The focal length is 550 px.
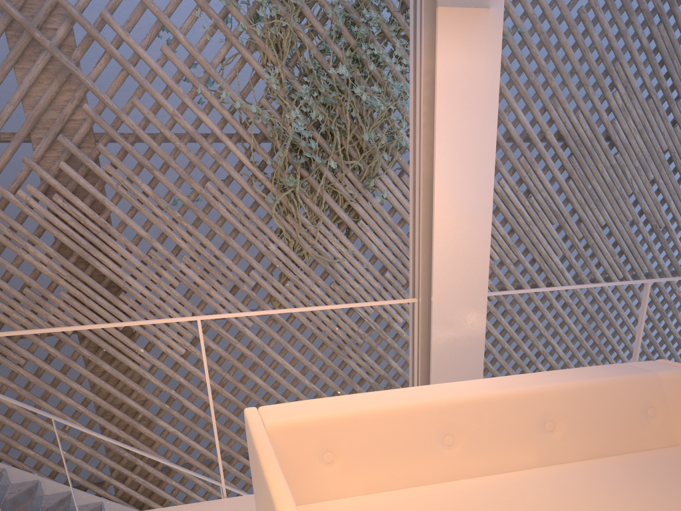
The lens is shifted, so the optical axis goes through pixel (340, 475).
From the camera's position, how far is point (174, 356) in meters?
2.68

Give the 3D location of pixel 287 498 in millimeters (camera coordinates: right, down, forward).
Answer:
(-67, 29, 697)

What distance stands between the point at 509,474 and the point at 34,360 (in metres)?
2.27

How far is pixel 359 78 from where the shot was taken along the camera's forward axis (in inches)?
98.5

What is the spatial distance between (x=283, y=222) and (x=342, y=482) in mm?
2045

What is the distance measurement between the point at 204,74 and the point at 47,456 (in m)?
1.88

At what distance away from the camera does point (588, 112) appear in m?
2.98

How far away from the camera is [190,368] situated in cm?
273

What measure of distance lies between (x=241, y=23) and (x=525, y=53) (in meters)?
2.68

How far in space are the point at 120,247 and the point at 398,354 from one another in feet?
5.06

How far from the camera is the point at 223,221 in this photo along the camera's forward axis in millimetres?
2595

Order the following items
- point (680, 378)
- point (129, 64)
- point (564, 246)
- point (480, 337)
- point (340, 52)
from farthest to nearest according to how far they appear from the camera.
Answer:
point (564, 246) → point (340, 52) → point (129, 64) → point (480, 337) → point (680, 378)

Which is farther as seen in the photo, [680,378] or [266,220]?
[266,220]

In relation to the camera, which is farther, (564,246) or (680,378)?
(564,246)

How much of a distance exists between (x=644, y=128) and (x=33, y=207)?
10.7ft

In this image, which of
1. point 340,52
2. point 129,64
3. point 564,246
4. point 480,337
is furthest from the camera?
point 564,246

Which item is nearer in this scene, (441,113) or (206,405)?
(441,113)

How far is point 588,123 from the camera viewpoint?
3011 mm

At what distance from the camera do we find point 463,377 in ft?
4.77

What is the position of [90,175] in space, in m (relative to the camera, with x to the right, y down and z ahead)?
(-1.09, -1.30, 2.37)

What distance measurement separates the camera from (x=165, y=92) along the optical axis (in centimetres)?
233

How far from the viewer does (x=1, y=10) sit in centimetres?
209

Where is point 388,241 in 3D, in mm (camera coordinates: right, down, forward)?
(251, -1215, 2846)
